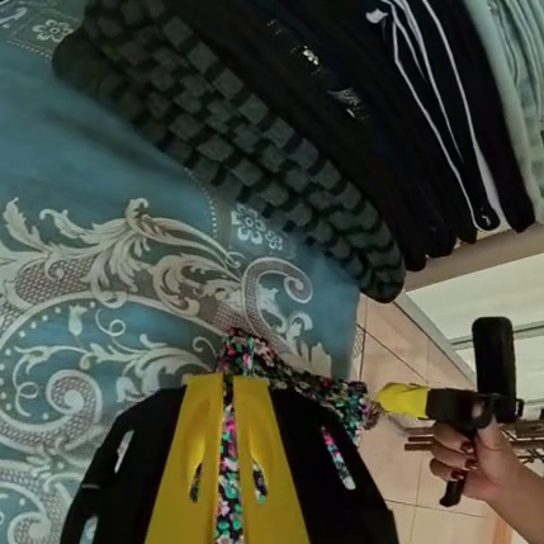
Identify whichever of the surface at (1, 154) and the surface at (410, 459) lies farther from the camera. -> The surface at (410, 459).
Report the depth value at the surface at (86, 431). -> Approximately 9.4 in.
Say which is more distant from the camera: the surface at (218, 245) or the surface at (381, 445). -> The surface at (381, 445).
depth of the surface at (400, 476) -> Approximately 76.0 in.
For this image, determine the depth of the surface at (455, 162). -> Approximately 16.5 in.
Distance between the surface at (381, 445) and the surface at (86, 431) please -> Approximately 77.9 in.
